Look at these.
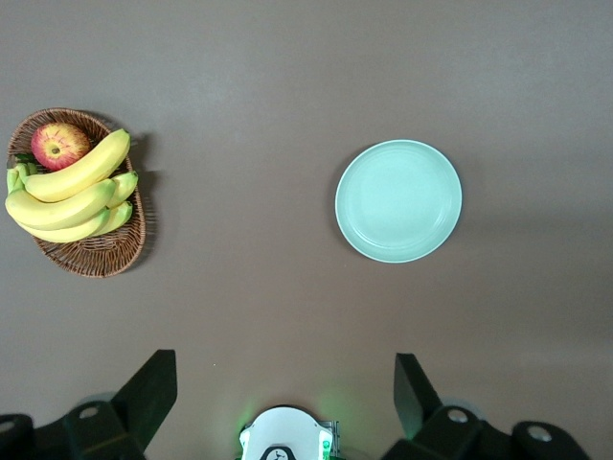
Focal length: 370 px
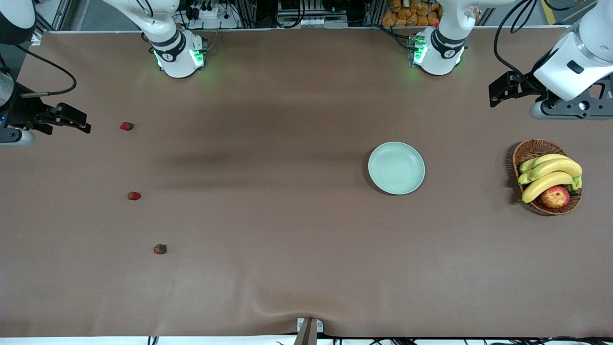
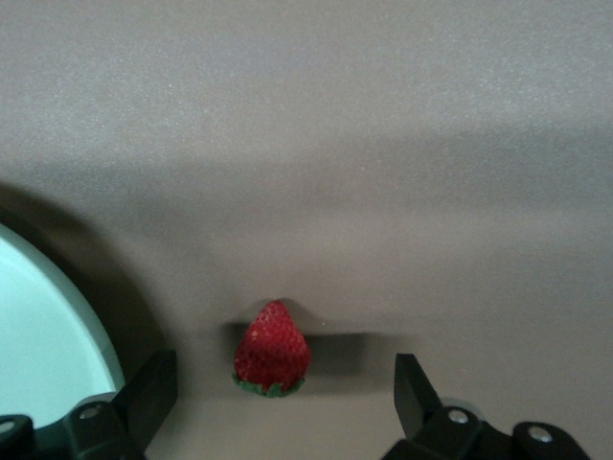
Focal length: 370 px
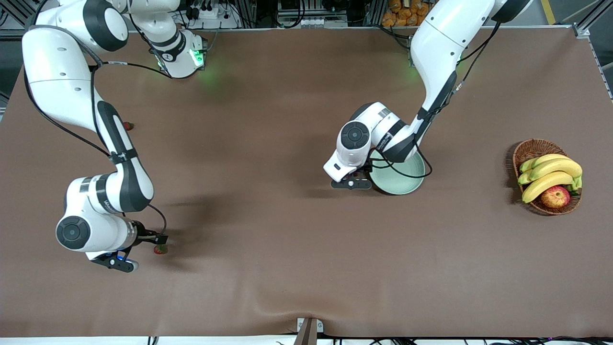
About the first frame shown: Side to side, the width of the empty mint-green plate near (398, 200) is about 7.9 in.
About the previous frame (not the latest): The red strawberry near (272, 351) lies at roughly 5.8 in from the camera.
